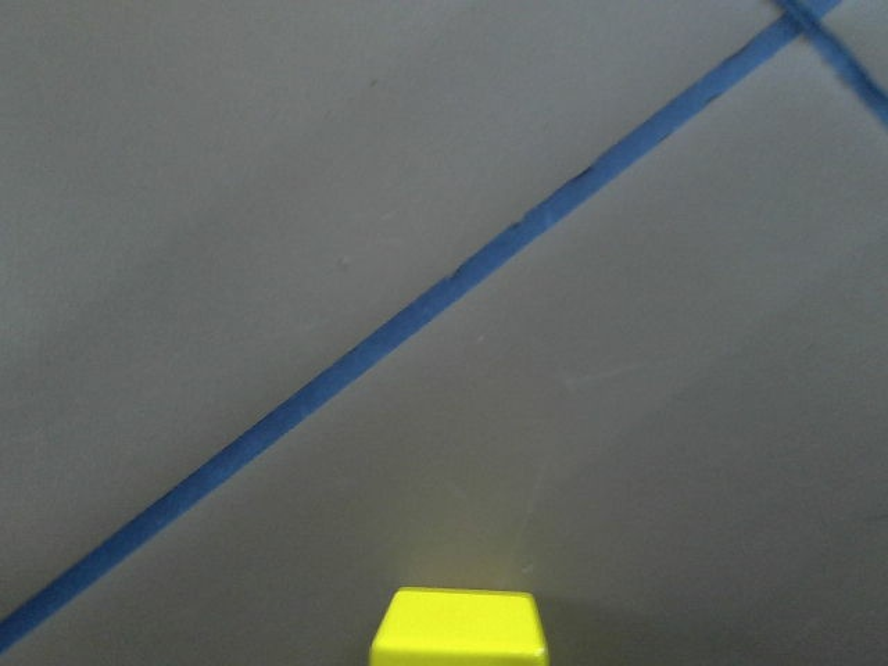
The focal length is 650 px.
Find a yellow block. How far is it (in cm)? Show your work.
Location: (433, 627)
Opposite edges: (379, 627), (541, 627)
Apparent size = 541 - 379 = 162 px
Real size ≈ 5.0 cm
Distance = focal length × real size / apparent size = 650 × 5.0 / 162 = 20.1 cm
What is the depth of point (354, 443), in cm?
23.7
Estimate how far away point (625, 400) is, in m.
0.233
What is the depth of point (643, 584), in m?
0.228
